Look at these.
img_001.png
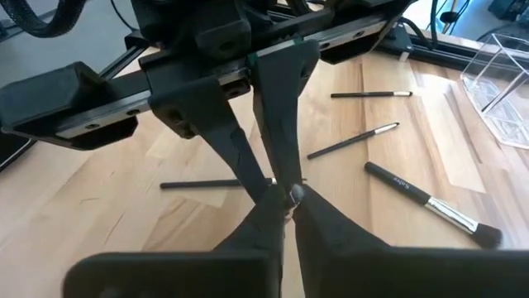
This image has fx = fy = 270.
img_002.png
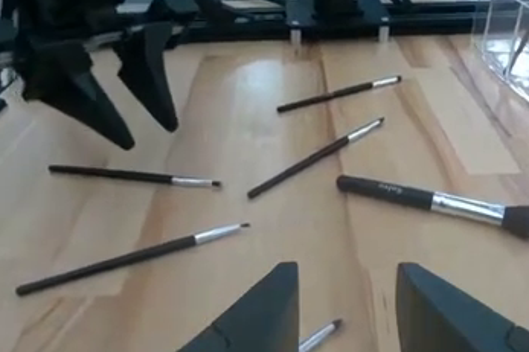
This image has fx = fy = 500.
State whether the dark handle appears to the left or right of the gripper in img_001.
Right
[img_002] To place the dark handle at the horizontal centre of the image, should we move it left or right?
Left
